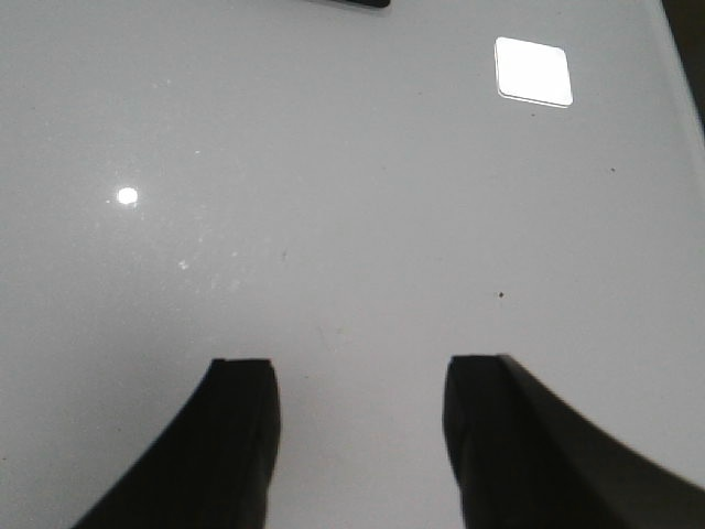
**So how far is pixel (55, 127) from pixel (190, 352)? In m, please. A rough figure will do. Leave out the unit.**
0.18

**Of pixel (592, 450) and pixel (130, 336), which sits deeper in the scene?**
pixel (130, 336)

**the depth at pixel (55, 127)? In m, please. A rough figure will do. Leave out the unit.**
0.37

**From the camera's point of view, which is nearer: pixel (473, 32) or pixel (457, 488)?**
pixel (457, 488)

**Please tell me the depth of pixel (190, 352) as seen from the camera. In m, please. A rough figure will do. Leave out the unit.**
0.32

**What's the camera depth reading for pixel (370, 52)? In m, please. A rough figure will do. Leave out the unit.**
0.46

